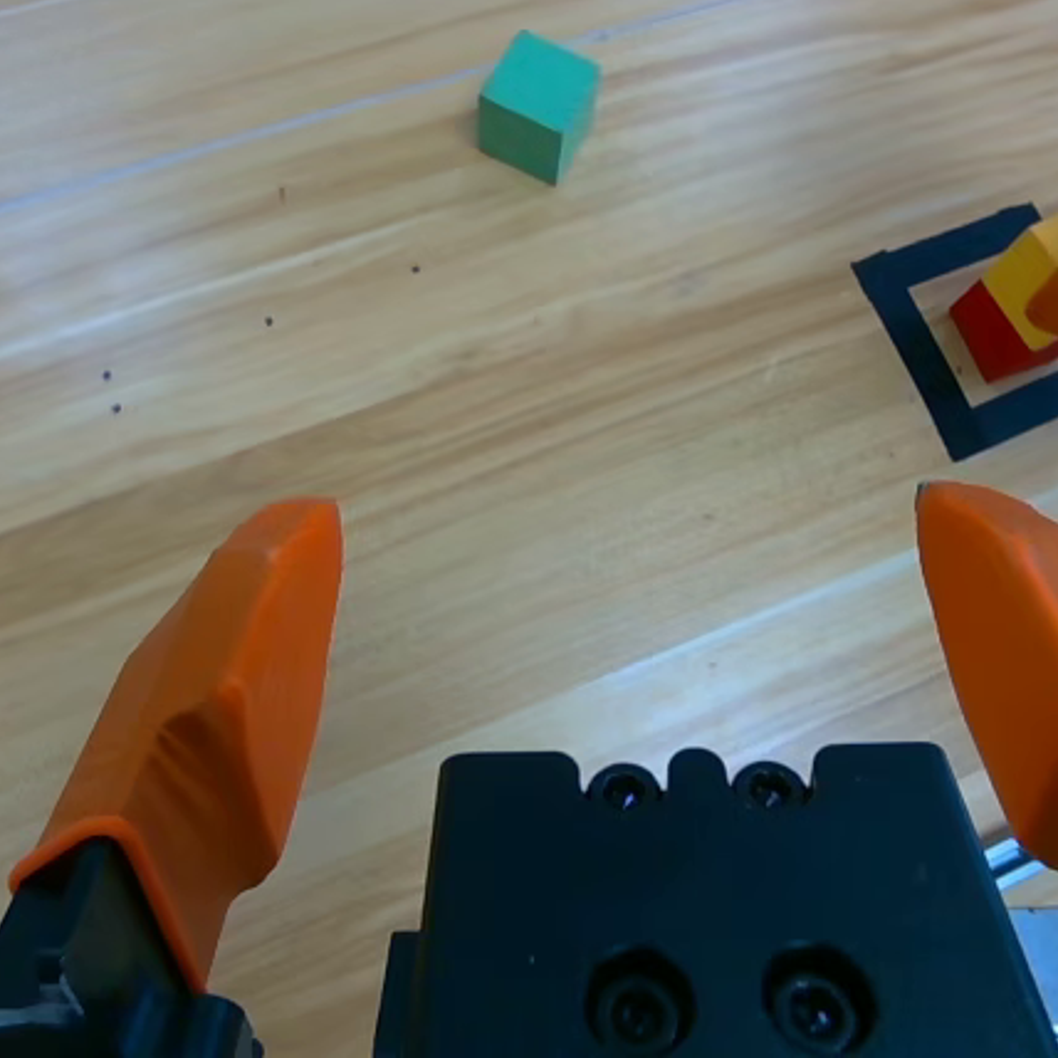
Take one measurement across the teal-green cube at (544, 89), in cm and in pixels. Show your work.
Actual span ≈ 5.4 cm
Opposite edges: (509, 162), (565, 49)
Span in the image = sqrt((565 - 509)^2 + (162 - 49)^2) = 126 px
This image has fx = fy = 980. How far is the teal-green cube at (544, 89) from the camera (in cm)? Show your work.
Depth = focal length * actual span / span in the image = 980 * 5.4 / 126 = 42.0 cm
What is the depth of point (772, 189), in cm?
45.8
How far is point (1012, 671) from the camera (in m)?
0.11
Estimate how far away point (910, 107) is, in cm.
47.9
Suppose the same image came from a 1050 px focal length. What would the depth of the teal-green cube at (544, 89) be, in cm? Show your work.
Depth = focal length * actual span / span in the image = 1050 * 5.4 / 126 = 45.0 cm
